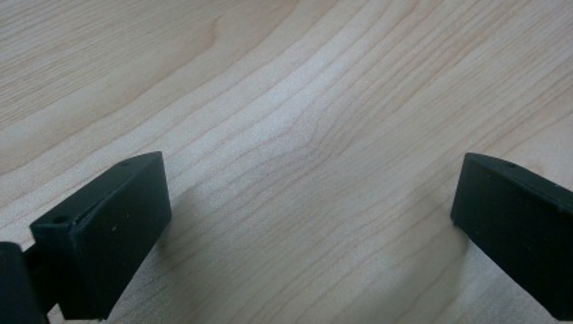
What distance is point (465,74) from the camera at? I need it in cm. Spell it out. fourteen centimetres
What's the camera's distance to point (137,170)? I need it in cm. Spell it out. seven centimetres
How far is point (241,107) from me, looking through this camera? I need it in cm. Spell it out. thirteen centimetres
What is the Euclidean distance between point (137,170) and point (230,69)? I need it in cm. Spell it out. eight centimetres
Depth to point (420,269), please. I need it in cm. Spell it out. ten centimetres
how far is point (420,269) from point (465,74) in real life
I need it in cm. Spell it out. nine centimetres
